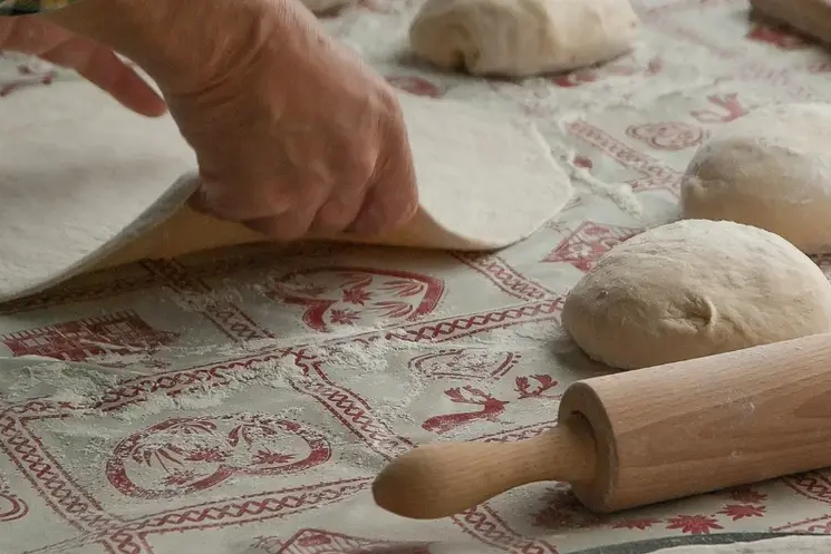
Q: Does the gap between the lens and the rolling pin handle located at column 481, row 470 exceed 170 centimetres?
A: no
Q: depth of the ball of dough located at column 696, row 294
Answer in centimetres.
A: 102.0 centimetres
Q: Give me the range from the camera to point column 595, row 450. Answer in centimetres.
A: 90.9 centimetres
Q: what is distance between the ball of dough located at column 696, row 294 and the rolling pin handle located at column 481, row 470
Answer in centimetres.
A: 17.7 centimetres
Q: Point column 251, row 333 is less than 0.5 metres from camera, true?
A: no
